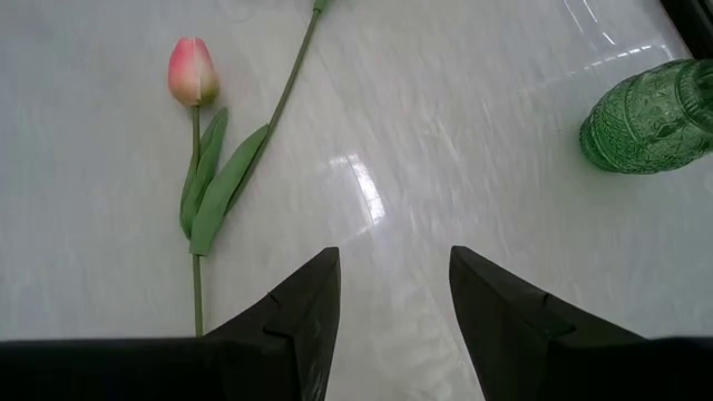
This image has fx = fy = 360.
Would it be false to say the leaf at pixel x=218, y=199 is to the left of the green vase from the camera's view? No.
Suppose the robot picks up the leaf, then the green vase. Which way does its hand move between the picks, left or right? Right.
